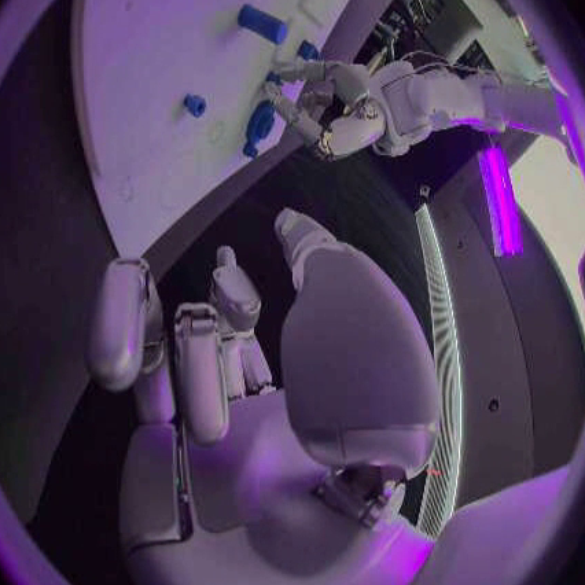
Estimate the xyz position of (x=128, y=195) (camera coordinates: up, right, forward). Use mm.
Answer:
(62, -131, 102)

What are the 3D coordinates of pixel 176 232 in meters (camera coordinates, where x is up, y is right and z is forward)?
(0.069, -0.168, 0.228)

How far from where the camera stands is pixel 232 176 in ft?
0.966

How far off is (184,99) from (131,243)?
121mm

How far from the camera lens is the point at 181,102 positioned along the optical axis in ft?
0.316

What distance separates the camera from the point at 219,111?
0.145 metres

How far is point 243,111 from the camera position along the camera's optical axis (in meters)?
0.186

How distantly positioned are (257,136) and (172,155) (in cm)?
16.3

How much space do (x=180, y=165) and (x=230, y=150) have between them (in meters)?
0.098

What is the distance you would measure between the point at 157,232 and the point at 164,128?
10.6 cm

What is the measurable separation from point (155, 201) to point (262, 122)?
186 millimetres

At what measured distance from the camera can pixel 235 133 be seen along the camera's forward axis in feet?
0.674

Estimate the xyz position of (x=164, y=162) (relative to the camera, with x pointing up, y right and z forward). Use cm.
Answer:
(9.3, -11.2, 12.2)

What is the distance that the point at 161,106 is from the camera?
0.269 feet

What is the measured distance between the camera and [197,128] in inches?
5.24

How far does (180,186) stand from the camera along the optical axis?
0.167 m

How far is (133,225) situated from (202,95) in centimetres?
11.5

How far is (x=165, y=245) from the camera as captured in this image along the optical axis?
217 mm
